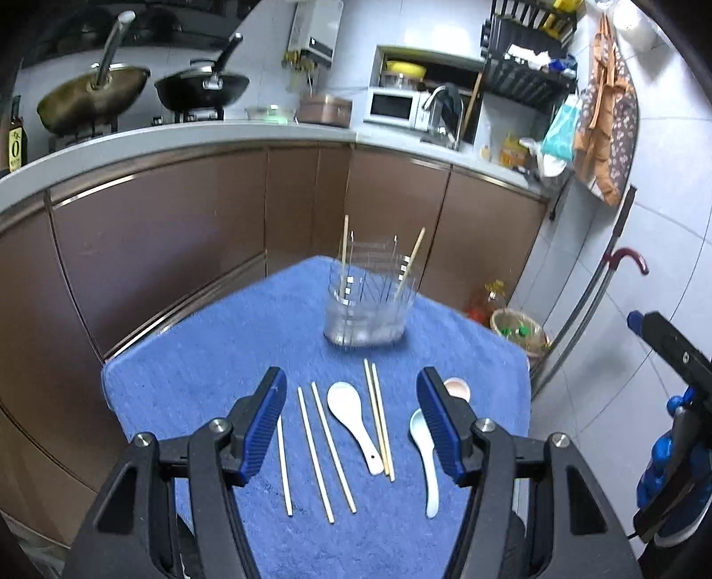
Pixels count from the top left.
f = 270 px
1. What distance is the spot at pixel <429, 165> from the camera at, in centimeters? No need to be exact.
103
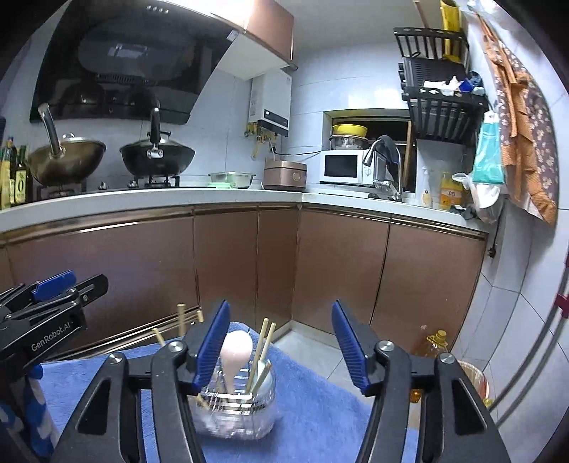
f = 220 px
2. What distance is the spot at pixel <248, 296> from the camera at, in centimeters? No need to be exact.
89
